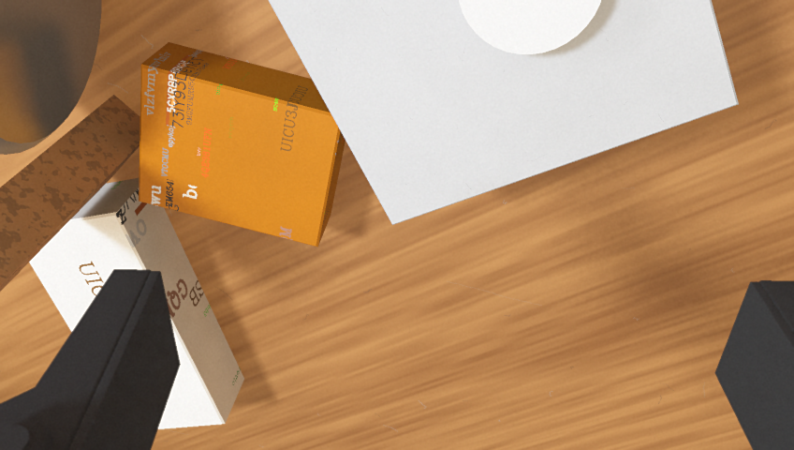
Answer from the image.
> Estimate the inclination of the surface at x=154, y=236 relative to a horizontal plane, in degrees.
90
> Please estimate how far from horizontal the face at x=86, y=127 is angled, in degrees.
90
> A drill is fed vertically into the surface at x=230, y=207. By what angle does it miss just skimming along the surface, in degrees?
90
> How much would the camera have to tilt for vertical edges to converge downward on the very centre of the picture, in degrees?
33
